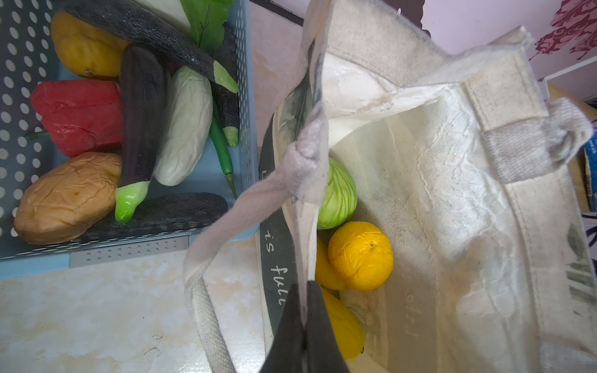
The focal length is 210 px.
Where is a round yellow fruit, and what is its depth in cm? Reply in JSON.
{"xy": [359, 247], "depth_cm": 21.9}
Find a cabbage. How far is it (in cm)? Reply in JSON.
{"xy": [339, 205], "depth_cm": 23.7}
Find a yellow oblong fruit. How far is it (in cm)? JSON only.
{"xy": [88, 49], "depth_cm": 20.3}
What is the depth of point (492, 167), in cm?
15.3
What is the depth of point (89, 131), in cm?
19.4
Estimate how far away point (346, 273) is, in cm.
22.1
